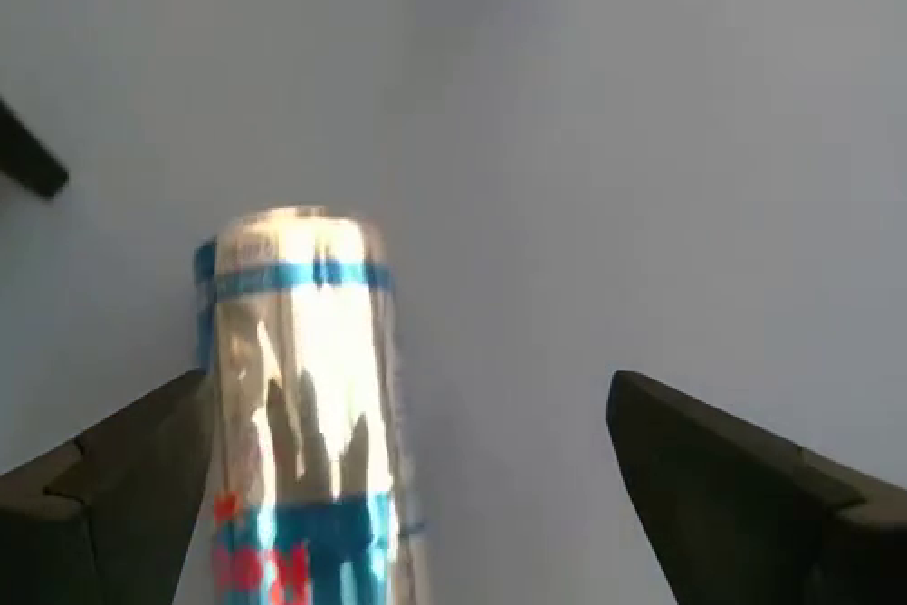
- Where is the can at (319, 560) relative to my fingertips, in my own frame? A rough figure will do.
- 2 centimeters left, 4 centimeters down and 0 centimeters back, relative to the hand.
